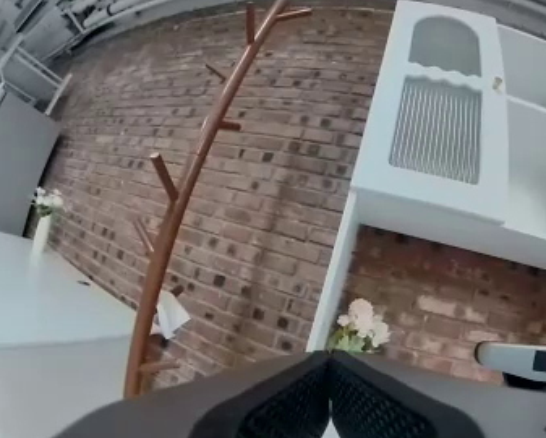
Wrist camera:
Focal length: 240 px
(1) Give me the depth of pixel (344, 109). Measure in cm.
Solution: 85.5 cm
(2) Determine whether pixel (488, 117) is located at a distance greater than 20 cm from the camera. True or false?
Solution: True
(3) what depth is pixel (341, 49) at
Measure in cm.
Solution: 94.8 cm
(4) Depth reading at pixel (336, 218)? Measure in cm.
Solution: 76.2 cm
